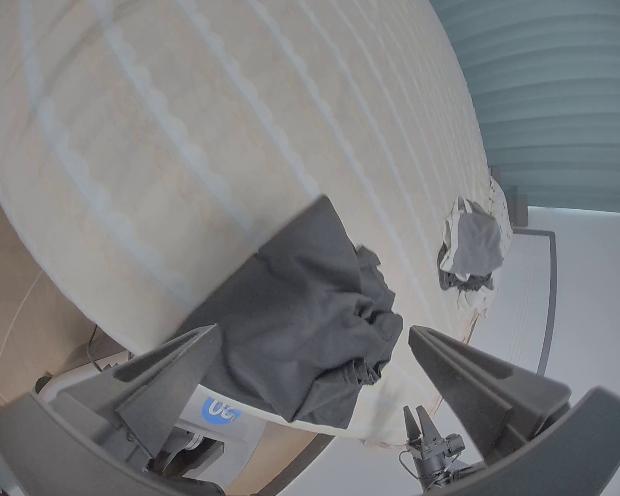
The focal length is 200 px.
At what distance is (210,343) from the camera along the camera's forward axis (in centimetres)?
8.4

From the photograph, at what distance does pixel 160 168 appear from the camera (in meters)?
0.125

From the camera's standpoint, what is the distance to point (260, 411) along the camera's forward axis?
0.210 metres

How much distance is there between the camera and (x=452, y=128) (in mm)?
478

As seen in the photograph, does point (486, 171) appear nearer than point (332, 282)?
No

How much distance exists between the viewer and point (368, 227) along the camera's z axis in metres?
0.273

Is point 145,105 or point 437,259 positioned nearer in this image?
point 145,105

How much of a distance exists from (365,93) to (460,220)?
0.411 metres

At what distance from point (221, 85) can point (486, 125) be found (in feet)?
5.548

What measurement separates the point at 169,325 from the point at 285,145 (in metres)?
0.189

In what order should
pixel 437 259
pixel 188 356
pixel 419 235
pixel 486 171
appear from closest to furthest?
pixel 188 356 → pixel 419 235 → pixel 437 259 → pixel 486 171

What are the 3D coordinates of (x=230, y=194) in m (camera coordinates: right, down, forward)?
(-0.066, -0.044, 0.161)

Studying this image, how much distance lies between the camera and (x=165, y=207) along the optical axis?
0.132 m

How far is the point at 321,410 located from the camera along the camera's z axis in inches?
9.98

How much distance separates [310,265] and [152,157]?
0.166m

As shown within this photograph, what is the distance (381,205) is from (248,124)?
0.211m

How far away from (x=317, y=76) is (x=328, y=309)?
0.267 m

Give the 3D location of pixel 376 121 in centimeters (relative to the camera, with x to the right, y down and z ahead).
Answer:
(9.8, -18.6, 26.0)

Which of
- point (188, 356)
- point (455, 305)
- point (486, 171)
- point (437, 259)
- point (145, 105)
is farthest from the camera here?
point (486, 171)

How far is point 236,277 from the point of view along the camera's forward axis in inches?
6.43

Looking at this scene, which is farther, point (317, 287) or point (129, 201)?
point (317, 287)

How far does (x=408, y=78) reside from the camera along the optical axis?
312mm

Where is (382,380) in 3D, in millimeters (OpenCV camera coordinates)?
(147, 273, 370)
